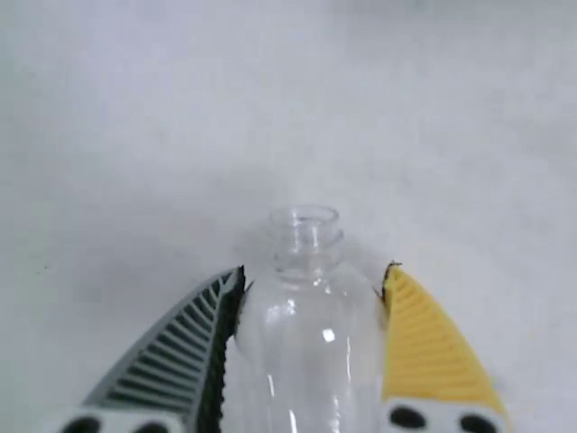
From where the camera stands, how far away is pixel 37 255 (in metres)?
0.138

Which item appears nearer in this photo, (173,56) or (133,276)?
(173,56)

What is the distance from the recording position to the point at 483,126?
0.384ft

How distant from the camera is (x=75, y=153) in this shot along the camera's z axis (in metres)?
0.126

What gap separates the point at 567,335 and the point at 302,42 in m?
0.128

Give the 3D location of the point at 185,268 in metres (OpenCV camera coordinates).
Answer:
(-0.035, 0.017, 0.136)

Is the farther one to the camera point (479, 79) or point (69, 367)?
point (69, 367)

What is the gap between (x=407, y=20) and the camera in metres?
0.109

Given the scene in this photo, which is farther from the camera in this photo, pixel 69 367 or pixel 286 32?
pixel 69 367

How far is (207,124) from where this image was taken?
0.397 ft

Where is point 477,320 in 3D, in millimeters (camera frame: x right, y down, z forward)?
(63, 34, 137)

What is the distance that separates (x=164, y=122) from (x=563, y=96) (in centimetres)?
11.4

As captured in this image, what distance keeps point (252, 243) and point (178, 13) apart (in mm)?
70

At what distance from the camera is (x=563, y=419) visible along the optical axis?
0.485ft

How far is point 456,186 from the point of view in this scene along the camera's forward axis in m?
0.123

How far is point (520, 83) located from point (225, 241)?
9.8cm

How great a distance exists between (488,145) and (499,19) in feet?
0.109

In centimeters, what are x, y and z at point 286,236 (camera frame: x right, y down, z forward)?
(-0.1, 0.6, 12.6)

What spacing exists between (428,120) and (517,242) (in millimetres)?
48

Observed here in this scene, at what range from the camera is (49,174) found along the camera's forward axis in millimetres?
129

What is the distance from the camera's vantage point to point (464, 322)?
0.137 m
